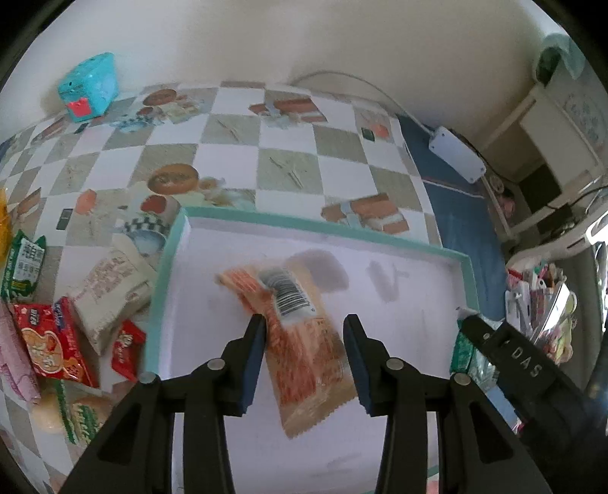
How far does the point at (449, 220) sit from the point at (497, 300)?
(A) 0.269 meters (B) 0.486 meters (C) 0.148 meters
=> C
Does the point at (449, 220) fall at a range of less than 0.1 meters from the camera?
(A) No (B) Yes
=> A
Taking 0.4 meters as the threshold, is the point at (497, 300) beyond it from the camera?
(A) No (B) Yes
=> A
How much more distant from the viewpoint is the point at (434, 209) than the point at (230, 356)?
(A) 0.095 meters (B) 0.188 meters
=> B
How far does the point at (259, 130) lie from the point of view of this shot?
(A) 0.440 meters (B) 0.237 meters (C) 0.128 meters (D) 0.815 meters
=> B
Tell me the distance between the point at (434, 209) and the point at (259, 130).
(A) 0.242 meters (B) 0.038 meters (C) 0.131 meters (D) 0.071 meters
=> A
Would you say the point at (221, 295) sits under 0.1 meters away from the camera?
(A) Yes (B) No
=> B
Report the depth value at the point at (452, 218).
(A) 0.035 meters (B) 0.279 meters (C) 0.070 meters (D) 0.140 meters
=> B
